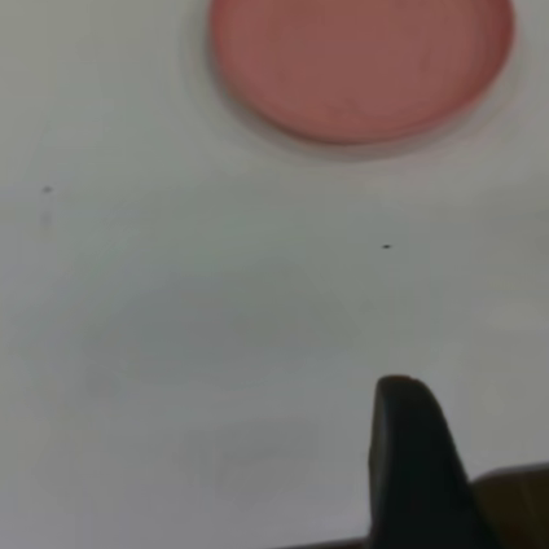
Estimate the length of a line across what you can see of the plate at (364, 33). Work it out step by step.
Actual size ≈ 19.8 cm
Edges: (210, 38), (513, 38)
Size in the image = 513 − 210 = 303 px
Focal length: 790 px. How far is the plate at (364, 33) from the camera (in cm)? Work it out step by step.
Distance = focal length × actual size / size in the image = 790 × 19.8 / 303 = 51.6 cm
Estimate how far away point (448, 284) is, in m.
0.458
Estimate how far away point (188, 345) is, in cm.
44.6
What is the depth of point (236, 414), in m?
0.428
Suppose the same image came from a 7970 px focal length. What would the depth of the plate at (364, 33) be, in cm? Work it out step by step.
Distance = focal length × actual size / size in the image = 7970 × 19.8 / 303 = 520.8 cm
